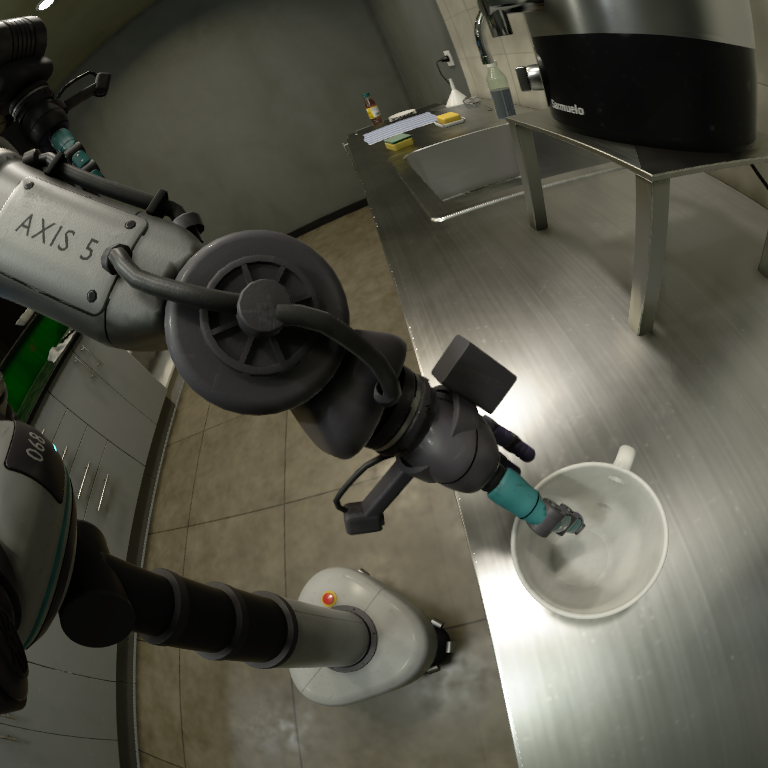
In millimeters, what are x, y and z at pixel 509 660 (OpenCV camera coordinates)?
(79, 175, 176)

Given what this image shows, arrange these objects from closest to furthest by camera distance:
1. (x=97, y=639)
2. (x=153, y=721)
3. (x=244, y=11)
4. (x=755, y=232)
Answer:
(x=97, y=639) < (x=755, y=232) < (x=153, y=721) < (x=244, y=11)

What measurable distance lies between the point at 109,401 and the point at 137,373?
320 millimetres

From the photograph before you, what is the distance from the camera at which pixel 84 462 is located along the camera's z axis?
1324 millimetres

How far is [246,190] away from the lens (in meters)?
2.848

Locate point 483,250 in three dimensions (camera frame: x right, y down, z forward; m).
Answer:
(0.131, -0.176, 0.449)

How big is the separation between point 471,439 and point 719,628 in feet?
0.737

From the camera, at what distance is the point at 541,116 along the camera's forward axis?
1.004 ft

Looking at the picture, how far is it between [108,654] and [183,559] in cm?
63.5

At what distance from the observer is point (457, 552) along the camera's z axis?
1.070 metres

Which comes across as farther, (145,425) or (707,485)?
(145,425)

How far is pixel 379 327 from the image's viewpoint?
1.914 meters

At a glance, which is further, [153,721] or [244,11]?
[244,11]

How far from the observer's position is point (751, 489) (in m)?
0.163

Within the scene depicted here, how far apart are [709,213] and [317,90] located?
3093 mm

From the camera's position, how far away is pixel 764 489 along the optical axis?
0.157 meters

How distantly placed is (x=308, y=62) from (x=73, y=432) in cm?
306.3

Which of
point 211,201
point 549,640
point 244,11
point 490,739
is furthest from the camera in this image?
point 211,201

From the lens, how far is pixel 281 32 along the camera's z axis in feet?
6.100

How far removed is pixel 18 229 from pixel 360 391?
140mm

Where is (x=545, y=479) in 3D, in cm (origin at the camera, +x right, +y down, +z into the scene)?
(9.0, 5.3, 18.6)

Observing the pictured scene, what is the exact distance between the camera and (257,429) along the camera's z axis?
5.827ft

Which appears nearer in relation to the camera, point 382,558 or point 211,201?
point 382,558
